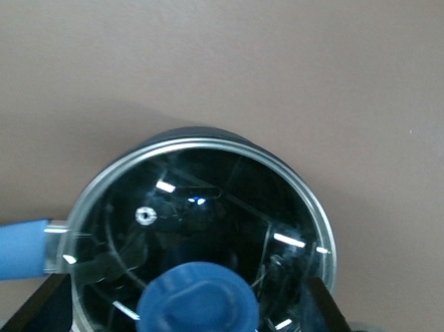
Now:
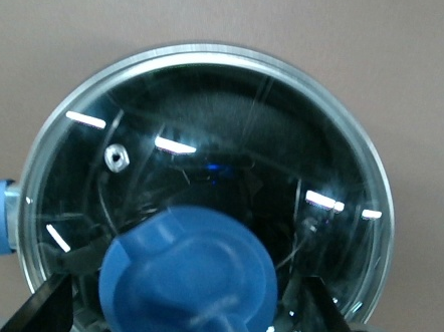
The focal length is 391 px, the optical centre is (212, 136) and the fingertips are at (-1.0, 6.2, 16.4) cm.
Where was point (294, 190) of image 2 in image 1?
[265, 232]
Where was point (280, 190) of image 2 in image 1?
[254, 232]
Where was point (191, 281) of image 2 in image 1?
[199, 310]
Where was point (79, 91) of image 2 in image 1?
[117, 164]
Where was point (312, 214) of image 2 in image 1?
[278, 252]
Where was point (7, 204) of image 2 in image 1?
[48, 238]
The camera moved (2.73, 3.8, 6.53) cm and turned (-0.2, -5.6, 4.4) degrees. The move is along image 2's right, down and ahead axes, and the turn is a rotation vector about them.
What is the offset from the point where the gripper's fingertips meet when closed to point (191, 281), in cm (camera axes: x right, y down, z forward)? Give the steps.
Same point in image 1: (199, 310)
Lens distortion: small
Without the rotation = (199, 310) rotated by (0.2, 5.6, -4.4) degrees = (251, 308)
Disparity in x = 251 - 191 = 60 px
Pixels from centre = 251 - 212 = 39 px
Depth = (focal length × move right - pixels from centre × move ahead) / disparity = (391 × 2.73 - 39 × 6.53) / 60 = (1067.43 - 254.67) / 60 = 812.76 / 60 = 13.5 cm
Right of the camera = (x - centre x) × depth / focal length = (191 - 212) × 13.5 / 391 = -0.7 cm
Down from the camera = (y - centre y) × depth / focal length = (281 - 136) × 13.5 / 391 = 5.0 cm
From the fingertips = (right, down, depth) - fingertips = (-0.7, 5.0, 13.5) - (-1.0, 6.2, 16.4) = (0.3, -1.2, -2.9) cm
Between the fingers? maybe
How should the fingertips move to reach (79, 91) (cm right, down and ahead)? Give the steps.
Same point in image 1: (117, 164)
Lens distortion: small
Without the rotation = (117, 164) rotated by (0.2, 5.6, -4.4) degrees = (159, 168)
Disparity in x = 159 - 79 = 80 px
Pixels from centre = 159 - 212 = -53 px
Depth = (focal length × move right - pixels from centre × move ahead) / disparity = (391 × 2.73 - (-53) × 6.53) / 80 = (1067.43 - (-346.09)) / 80 = 1413.52 / 80 = 17.7 cm
Right of the camera = (x - centre x) × depth / focal length = (79 - 212) × 17.7 / 391 = -6.0 cm
Down from the camera = (y - centre y) × depth / focal length = (91 - 136) × 17.7 / 391 = -2.0 cm
From the fingertips = (right, down, depth) - fingertips = (-6.0, -2.0, 17.7) - (-1.0, 6.2, 16.4) = (-5.0, -8.2, 1.3) cm
Between the fingers? no
